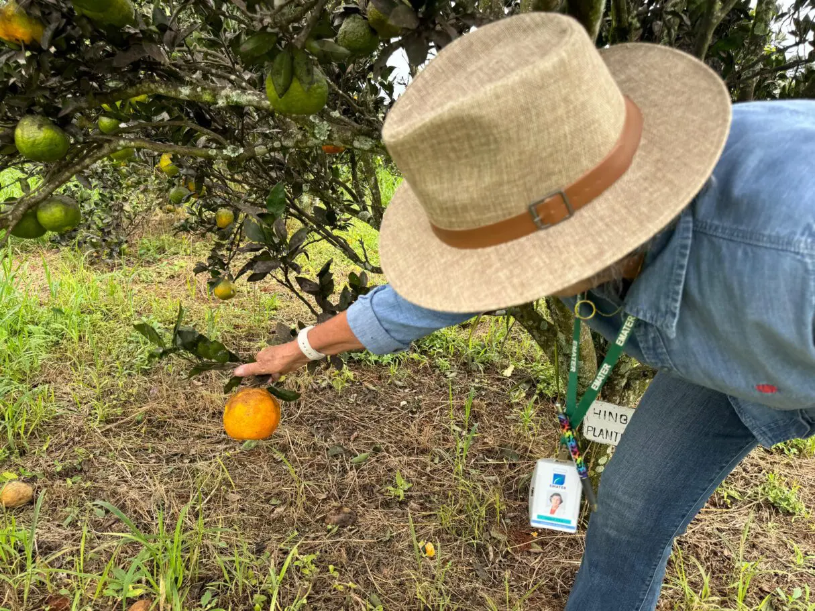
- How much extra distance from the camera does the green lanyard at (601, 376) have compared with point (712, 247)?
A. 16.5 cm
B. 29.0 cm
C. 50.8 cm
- A
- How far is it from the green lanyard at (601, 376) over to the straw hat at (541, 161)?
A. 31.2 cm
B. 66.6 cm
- A
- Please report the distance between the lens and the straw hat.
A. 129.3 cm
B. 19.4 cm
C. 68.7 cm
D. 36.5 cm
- C
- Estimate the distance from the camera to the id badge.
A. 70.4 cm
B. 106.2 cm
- B
